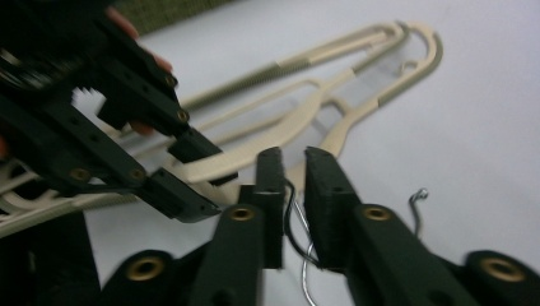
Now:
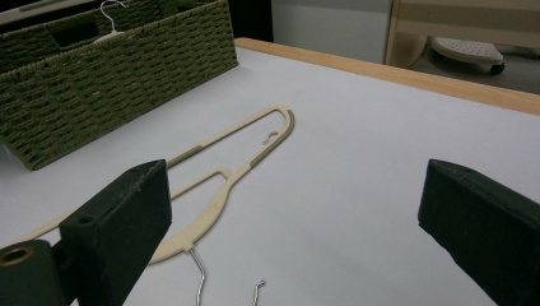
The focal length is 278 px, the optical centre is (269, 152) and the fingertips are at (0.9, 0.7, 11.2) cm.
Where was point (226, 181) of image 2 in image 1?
[343, 118]
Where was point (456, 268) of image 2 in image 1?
out of view
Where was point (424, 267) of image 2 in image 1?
out of view
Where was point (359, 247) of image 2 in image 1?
out of view
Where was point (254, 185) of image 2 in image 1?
[382, 131]
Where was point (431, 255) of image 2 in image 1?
out of view
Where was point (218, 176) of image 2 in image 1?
[330, 108]
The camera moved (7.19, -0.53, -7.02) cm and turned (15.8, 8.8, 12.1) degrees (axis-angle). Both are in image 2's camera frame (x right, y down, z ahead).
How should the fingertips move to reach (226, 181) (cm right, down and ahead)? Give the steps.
Match in image 1: (343, 118)
Lens distortion: small
Without the rotation = (343, 118) rotated by (-15.8, -8.8, -12.1) degrees = (298, 185)
Shift in x = 298 - 226 = 72 px
Pixels from centre = 298 - 269 = 29 px
Depth = (focal length * move right - pixels from centre * move ahead) / shift = (278 * 7.19 - 29 * (-7.02)) / 72 = (1998.82 - (-203.58)) / 72 = 2202.4 / 72 = 30.6 cm
Right of the camera = (x - centre x) * depth / focal length = (226 - 269) * 30.6 / 278 = -4.7 cm
Down from the camera = (y - centre y) * depth / focal length = (181 - 152) * 30.6 / 278 = 3.2 cm
Offset = (right, down, depth) - fingertips = (-4.7, 3.2, 30.6) - (0.9, 0.7, 11.2) = (-5.6, 2.5, 19.4) cm
If I closed now, would that point be between the fingertips? no
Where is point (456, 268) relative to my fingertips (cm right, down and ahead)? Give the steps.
Match in image 1: out of view, so can't triangulate
Depth by eye ≈ 20.4 cm
Right of the camera ≈ 13.9 cm
Down from the camera ≈ 8.6 cm
Offset = (right, down, depth) - fingertips = (13.9, 8.6, 20.4) - (0.9, 0.7, 11.2) = (13.0, 7.9, 9.2) cm
If I closed now, would that point be between the fingertips? no
